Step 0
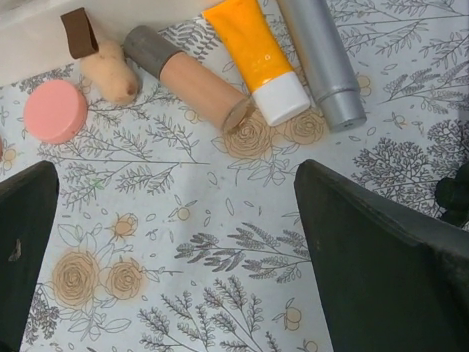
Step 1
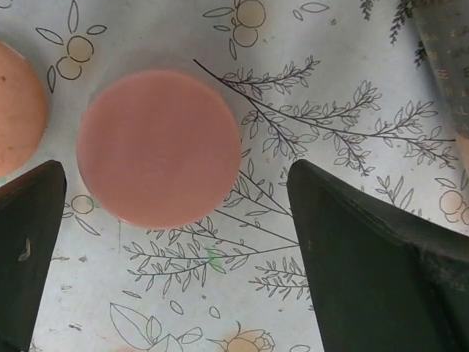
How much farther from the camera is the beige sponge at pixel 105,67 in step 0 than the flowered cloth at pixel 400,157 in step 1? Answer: 18.3 centimeters
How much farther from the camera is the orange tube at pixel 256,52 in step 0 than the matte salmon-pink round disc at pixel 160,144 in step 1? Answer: 18.0 centimeters
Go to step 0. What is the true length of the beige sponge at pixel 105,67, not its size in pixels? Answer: 4.7 centimeters
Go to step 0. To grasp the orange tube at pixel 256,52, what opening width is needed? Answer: 3.4 centimeters
